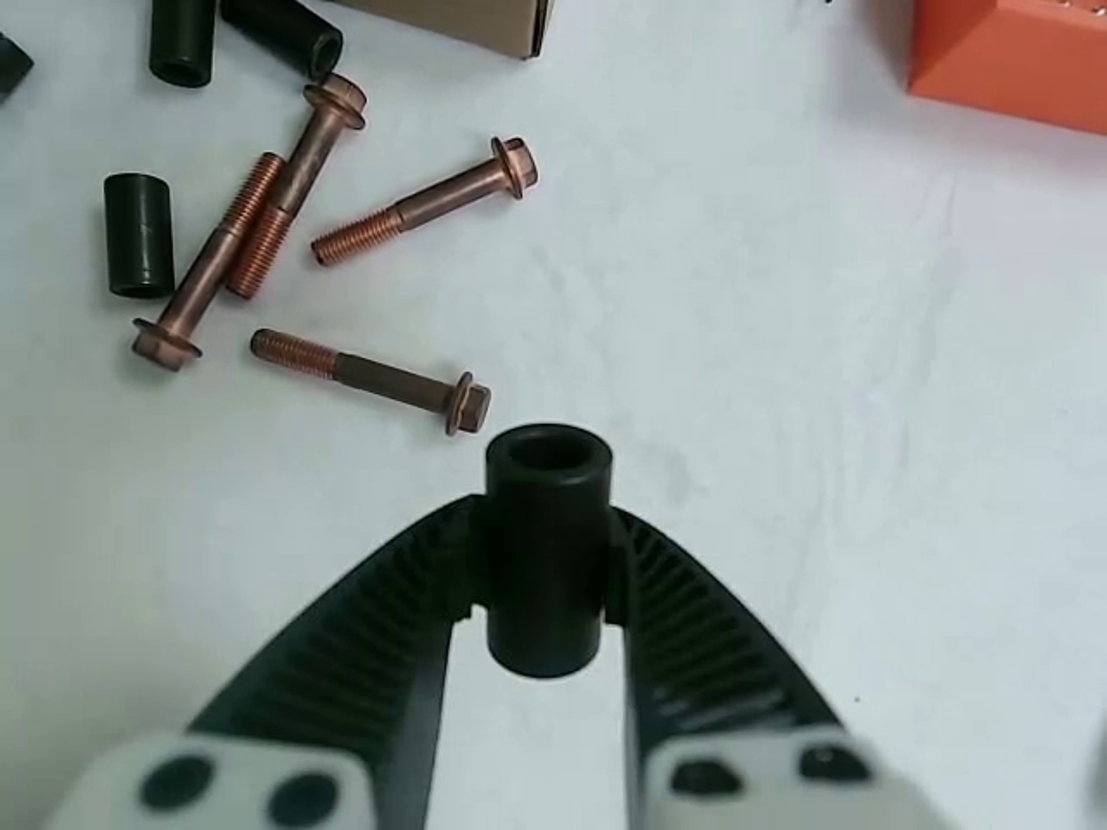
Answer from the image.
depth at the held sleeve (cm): 12.3
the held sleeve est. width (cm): 2.4
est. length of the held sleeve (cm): 4.5
